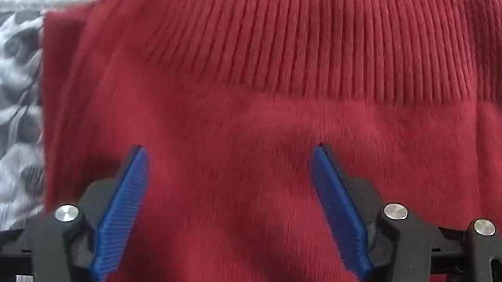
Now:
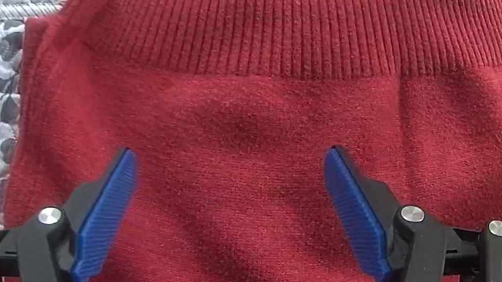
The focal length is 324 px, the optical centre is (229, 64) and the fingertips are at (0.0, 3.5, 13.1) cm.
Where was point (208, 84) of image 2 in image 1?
[295, 107]
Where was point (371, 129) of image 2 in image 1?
[457, 158]
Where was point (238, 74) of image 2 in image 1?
[330, 95]
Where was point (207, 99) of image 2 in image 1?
[297, 127]
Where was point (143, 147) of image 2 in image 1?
[219, 184]
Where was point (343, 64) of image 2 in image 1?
[434, 86]
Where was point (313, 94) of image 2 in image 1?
[405, 122]
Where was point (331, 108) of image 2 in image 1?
[421, 137]
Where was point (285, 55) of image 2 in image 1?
[377, 74]
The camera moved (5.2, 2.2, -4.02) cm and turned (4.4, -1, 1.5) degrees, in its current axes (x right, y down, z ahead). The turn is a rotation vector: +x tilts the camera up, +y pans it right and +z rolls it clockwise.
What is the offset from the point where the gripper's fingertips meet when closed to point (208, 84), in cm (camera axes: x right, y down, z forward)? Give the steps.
Match in image 1: (295, 107)
Lens distortion: small
With the camera's turn undone = (295, 107) rotated by (-4.4, 1, -1.5) degrees = (303, 131)
Disparity in x = 303 - 208 = 95 px
Pixels from centre = 303 - 229 = 74 px
Depth = (focal length · move right - pixels from centre · move ahead) / disparity = (324 · 5.2 - 74 · (-4.02)) / 95 = (1684.8 - (-297.48)) / 95 = 1982.28 / 95 = 20.9 cm
Right of the camera = (x - centre x) · depth / focal length = (208 - 229) · 20.9 / 324 = -1.4 cm
Down from the camera = (y - centre y) · depth / focal length = (84 - 64) · 20.9 / 324 = 1.3 cm
Offset = (right, down, depth) - fingertips = (-1.4, 1.3, 20.9) - (0.0, 3.5, 13.1) = (-1.4, -2.2, 7.8) cm
Would closing now pinch that exact spot? no
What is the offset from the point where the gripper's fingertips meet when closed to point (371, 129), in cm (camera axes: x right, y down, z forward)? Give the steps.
Match in image 1: (457, 158)
Lens distortion: too large to triangulate
Depth ≈ 18.7 cm
Right of the camera ≈ 8.9 cm
Down from the camera ≈ 4.1 cm
Offset = (right, down, depth) - fingertips = (8.9, 4.1, 18.7) - (0.0, 3.5, 13.1) = (8.9, 0.6, 5.6) cm
Would closing now pinch that exact spot? no
